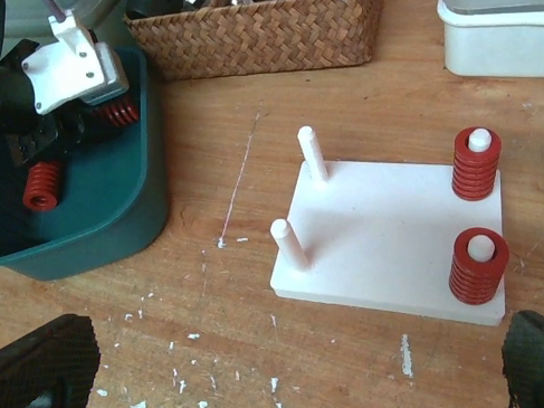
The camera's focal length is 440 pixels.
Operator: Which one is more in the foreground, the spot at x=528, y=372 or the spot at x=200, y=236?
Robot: the spot at x=528, y=372
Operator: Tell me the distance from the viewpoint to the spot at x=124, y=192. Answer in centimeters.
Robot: approx. 43.4 centimeters
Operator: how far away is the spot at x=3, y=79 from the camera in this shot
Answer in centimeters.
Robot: approx. 35.6 centimeters
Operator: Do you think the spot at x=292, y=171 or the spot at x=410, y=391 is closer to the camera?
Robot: the spot at x=410, y=391
